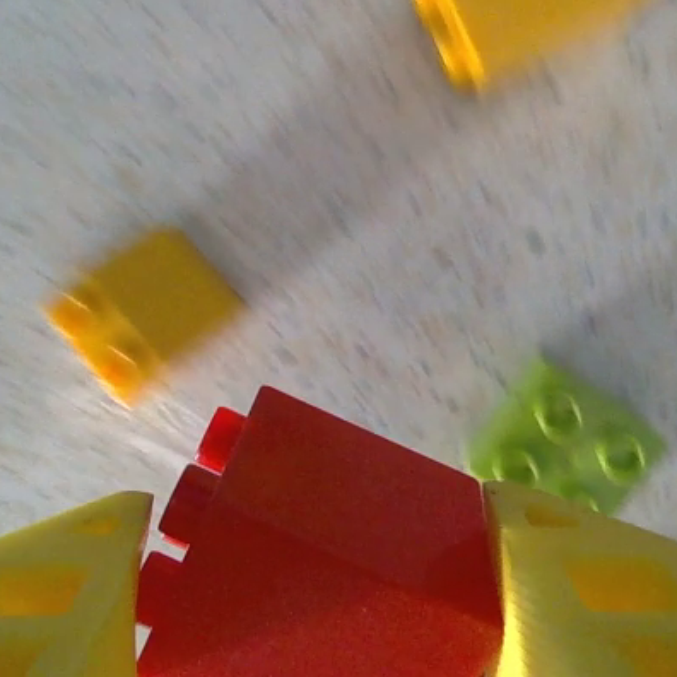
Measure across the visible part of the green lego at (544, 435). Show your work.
Real span: about 3.7 cm
Edges: (496, 407), (633, 487)
Span in the image = sqrt((633 - 496)^2 + (487 - 407)^2) = 159 px
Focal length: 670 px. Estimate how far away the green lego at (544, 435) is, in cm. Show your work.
Depth = focal length * real span / span in the image = 670 * 3.7 / 159 = 15.6 cm
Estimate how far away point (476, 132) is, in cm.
16.7
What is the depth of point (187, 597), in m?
0.082
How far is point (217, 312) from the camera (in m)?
0.169
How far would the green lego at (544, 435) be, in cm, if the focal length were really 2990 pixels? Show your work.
Depth = focal length * real span / span in the image = 2990 * 3.7 / 159 = 69.6 cm
